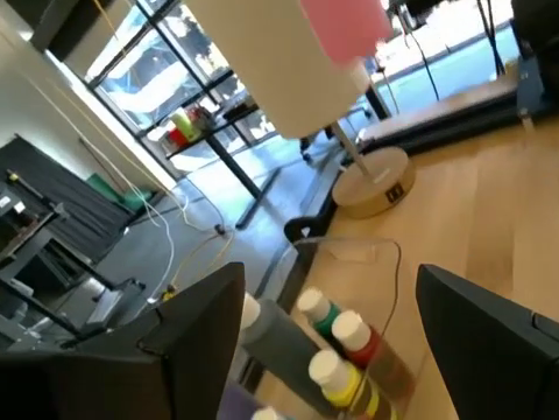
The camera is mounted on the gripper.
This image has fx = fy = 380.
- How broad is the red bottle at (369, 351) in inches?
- 1.2 inches
